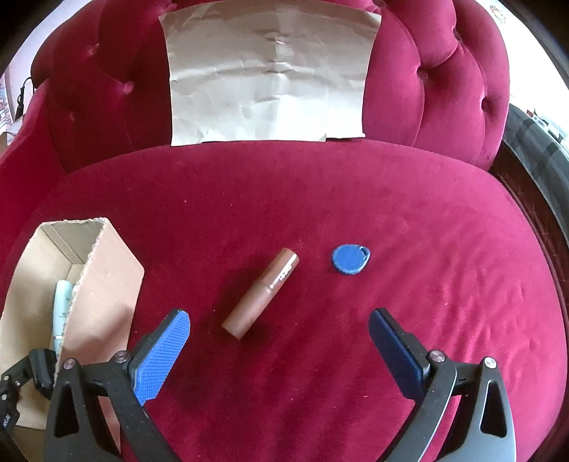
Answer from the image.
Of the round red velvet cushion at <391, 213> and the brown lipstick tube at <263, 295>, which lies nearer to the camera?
The brown lipstick tube.
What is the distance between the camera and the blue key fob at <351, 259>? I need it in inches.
Roughly 6.7 in.
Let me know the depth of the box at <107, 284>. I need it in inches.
Roughly 4.4 in.
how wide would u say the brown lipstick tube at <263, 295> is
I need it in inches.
Roughly 0.6 in.
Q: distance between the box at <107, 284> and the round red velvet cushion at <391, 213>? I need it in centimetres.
Roughly 25.6 cm.
